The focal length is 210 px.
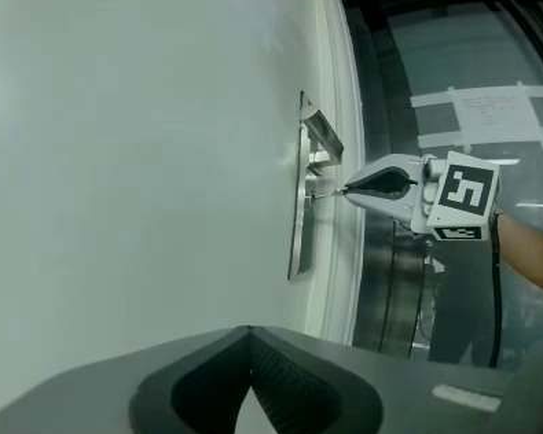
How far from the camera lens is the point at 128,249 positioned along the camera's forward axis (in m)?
0.129

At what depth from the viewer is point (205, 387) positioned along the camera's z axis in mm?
65

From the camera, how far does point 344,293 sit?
0.390 metres

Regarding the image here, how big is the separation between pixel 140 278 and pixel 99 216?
5.6 cm

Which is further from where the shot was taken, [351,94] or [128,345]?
[351,94]

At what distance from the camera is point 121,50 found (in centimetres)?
11.4

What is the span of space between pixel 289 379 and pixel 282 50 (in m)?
0.425

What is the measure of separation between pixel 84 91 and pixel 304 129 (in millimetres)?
310

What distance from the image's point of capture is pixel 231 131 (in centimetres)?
21.5

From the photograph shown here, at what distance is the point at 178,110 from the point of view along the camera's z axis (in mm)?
162

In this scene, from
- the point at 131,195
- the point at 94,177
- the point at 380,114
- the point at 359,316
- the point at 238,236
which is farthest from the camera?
the point at 380,114

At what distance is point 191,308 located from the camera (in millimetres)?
172

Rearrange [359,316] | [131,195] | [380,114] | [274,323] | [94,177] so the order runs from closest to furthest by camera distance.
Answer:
[94,177] → [131,195] → [274,323] → [359,316] → [380,114]

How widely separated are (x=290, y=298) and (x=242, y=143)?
0.779ft

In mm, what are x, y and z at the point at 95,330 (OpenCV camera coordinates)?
(-122, 80, 103)

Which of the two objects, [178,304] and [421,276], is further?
[421,276]

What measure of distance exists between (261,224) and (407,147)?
70.8 centimetres

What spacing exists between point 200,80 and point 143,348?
252 millimetres

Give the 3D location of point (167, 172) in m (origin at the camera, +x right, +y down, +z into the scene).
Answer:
(-0.085, -0.038, 0.156)

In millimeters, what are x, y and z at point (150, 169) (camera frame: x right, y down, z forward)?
(-93, -38, 144)

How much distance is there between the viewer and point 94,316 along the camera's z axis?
104 mm

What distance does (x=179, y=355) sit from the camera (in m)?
0.068

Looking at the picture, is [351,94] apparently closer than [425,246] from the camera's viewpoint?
Yes
